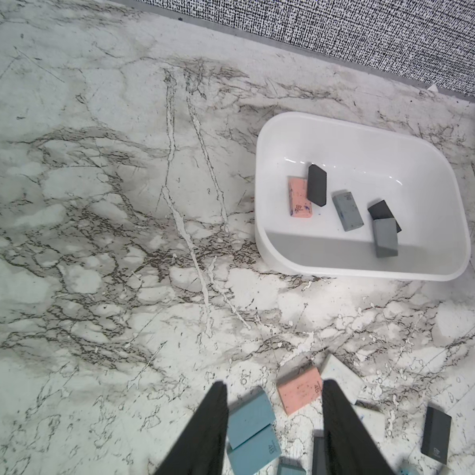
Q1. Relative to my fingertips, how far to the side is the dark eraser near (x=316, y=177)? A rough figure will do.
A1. Right by 0.05 m

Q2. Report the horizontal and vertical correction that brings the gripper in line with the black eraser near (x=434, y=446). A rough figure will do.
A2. Right by 0.17 m and down by 0.21 m

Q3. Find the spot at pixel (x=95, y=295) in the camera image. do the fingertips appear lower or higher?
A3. Lower

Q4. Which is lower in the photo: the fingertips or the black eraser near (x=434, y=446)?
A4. The black eraser near (x=434, y=446)

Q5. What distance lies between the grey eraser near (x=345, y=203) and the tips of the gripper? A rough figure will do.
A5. Roughly 0.26 m

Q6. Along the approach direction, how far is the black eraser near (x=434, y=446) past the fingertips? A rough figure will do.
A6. Roughly 0.09 m

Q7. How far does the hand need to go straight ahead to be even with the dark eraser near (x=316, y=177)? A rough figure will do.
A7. Roughly 0.25 m

